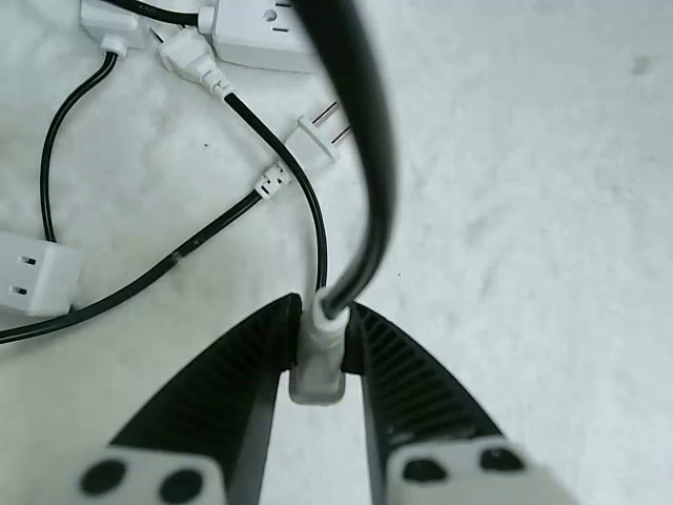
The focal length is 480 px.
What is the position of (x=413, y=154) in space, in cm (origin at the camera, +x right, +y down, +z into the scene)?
(3.8, -4.2, 21.7)

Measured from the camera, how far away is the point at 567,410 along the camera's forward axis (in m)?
0.19

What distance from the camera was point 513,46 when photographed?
0.742 ft

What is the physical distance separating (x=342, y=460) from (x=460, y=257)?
0.10 metres

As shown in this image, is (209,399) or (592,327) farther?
(592,327)

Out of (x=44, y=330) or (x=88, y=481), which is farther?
(x=44, y=330)

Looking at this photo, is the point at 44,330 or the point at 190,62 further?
the point at 190,62

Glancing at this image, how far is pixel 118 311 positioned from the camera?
0.674 feet

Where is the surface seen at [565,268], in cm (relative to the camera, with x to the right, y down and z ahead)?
(10.0, 1.0, 20.5)

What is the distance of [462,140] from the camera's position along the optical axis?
21.8 centimetres

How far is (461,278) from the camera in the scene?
205mm

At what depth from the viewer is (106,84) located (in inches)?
8.92

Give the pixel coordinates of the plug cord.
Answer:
(355,124)

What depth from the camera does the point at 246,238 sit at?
21.0 centimetres

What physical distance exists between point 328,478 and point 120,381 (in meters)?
0.09

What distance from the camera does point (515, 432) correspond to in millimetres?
192

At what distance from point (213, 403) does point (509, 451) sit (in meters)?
0.05

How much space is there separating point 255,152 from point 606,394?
180 millimetres
